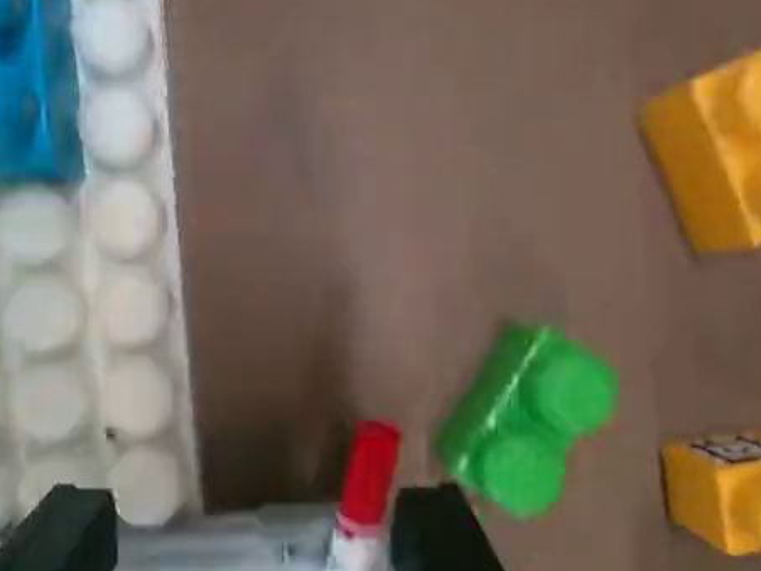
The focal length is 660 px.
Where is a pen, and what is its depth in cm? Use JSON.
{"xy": [365, 482], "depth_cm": 21.2}
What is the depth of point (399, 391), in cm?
26.4
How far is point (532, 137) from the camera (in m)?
0.262
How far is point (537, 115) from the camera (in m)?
0.262
